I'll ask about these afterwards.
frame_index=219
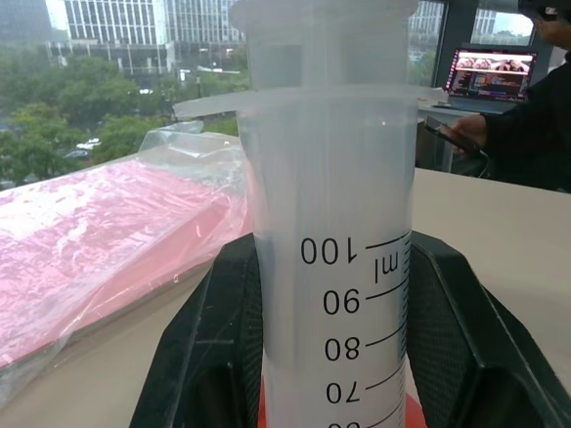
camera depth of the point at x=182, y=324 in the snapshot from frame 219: 67 mm
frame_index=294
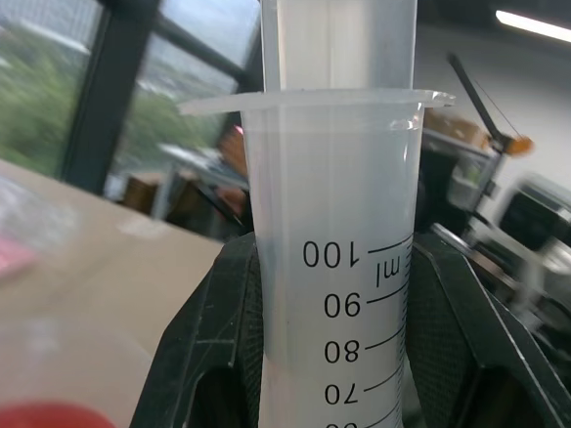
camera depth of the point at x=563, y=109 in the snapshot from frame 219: 857 mm
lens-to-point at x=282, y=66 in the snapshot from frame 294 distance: 78 mm
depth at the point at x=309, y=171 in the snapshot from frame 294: 74 mm
